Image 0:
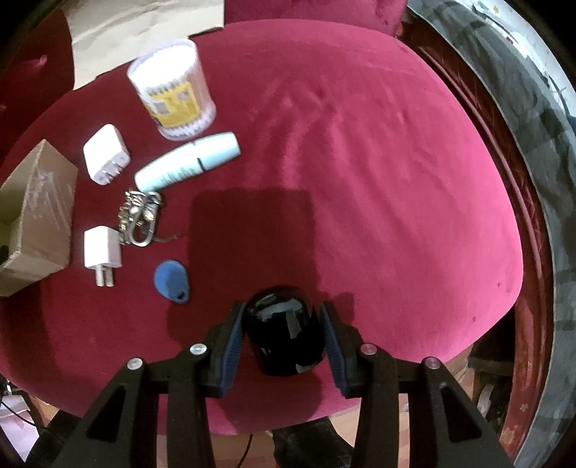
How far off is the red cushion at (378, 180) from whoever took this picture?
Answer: 17.3 cm
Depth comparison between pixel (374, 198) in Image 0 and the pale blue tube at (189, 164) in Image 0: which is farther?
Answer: pixel (374, 198) in Image 0
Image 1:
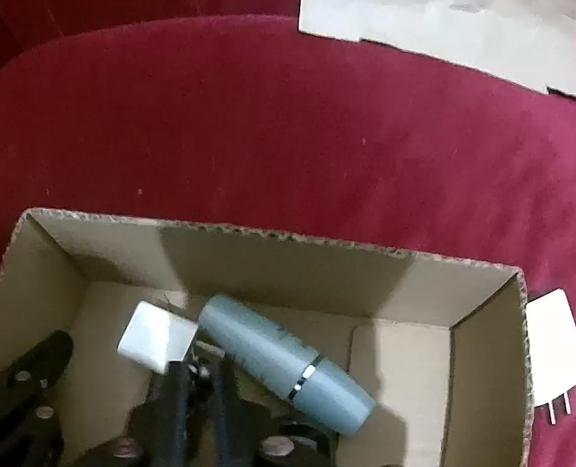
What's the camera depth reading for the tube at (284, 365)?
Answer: 14.8 cm
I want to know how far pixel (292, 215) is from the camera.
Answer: 21.2 cm
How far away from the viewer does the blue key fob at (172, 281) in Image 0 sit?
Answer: 14.0 cm
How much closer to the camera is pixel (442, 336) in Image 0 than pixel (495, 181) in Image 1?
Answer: 7.4 cm
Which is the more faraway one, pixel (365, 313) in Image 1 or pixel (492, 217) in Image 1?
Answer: pixel (492, 217) in Image 1
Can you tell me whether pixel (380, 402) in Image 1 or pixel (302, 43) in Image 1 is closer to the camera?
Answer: pixel (380, 402) in Image 1
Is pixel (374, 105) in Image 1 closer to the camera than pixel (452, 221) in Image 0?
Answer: nope
